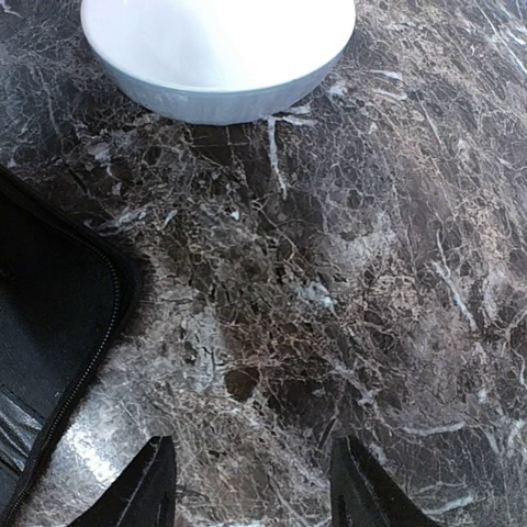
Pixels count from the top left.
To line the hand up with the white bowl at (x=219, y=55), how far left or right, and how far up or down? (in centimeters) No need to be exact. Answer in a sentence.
The planar move that aligns the end effector with the white bowl at (x=219, y=55) is 1 centimeter left and 10 centimeters up.
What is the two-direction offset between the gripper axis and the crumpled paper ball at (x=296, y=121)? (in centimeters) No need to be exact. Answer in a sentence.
I can't find the crumpled paper ball in this picture.
